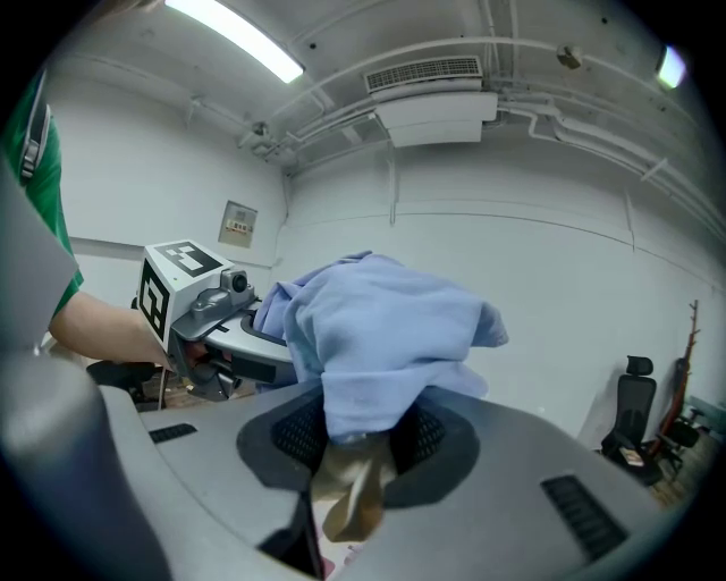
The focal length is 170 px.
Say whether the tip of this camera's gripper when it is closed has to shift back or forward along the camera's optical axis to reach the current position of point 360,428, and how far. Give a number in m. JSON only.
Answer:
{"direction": "back", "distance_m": 0.045}

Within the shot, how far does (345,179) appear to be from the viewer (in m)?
1.947

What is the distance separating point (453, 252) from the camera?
1.365 metres

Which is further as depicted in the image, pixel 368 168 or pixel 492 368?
pixel 368 168

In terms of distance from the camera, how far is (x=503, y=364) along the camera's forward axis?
3.672ft

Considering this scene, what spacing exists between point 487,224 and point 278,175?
2832mm

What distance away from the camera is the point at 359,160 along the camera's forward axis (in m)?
1.858

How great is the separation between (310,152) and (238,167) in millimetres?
1011

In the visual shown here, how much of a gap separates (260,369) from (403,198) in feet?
6.188

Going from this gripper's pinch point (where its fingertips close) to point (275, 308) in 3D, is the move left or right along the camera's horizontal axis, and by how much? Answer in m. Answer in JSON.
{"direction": "left", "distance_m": 0.067}

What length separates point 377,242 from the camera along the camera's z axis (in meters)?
1.713

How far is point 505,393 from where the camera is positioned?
1.077m

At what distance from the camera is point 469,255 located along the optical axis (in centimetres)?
130.0

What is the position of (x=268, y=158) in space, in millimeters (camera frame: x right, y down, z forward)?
(-1347, -1957, 1888)

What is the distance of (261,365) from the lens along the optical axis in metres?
0.110

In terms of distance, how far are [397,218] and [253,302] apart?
1.708 metres

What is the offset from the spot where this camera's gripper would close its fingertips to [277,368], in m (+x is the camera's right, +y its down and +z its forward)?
(-0.055, 0.001, 0.006)

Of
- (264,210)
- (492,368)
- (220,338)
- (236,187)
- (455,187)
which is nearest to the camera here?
(220,338)

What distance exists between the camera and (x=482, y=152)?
1202mm

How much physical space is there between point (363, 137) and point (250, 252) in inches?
84.52

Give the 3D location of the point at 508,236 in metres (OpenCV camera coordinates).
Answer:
(1.227, -0.489, 1.140)

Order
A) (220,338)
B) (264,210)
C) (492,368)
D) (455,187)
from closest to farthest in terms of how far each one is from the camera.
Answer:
(220,338) < (492,368) < (455,187) < (264,210)

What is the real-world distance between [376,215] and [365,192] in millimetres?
350

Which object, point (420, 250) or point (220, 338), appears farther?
point (420, 250)

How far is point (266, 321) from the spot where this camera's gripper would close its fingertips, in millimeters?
86

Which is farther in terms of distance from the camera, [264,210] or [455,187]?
[264,210]

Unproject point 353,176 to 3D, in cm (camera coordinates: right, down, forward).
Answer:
(-11.2, -147.7, 188.9)
